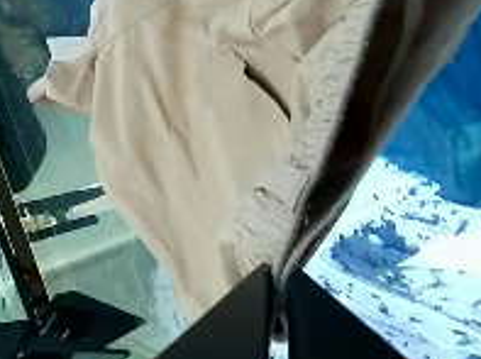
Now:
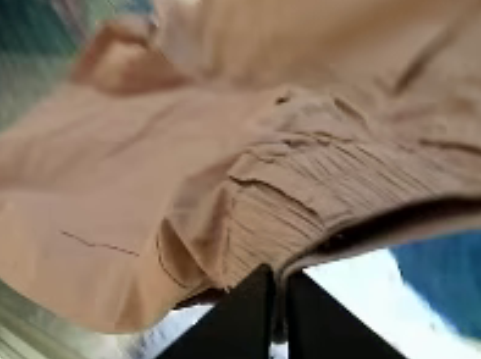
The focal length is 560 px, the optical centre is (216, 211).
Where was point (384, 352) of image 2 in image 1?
on the gripper
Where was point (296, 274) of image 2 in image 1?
on the gripper
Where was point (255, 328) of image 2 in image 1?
on the gripper
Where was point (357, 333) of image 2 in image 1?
on the gripper
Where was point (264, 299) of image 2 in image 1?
on the gripper
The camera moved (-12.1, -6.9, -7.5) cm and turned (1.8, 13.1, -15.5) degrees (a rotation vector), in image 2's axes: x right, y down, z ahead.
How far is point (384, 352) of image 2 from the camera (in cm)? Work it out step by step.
In image 1: it moves with the camera, so can't triangulate
Estimated depth ~ 10.8 cm
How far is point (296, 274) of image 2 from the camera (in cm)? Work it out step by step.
In image 1: it moves with the camera, so can't triangulate
Estimated depth ~ 15.1 cm
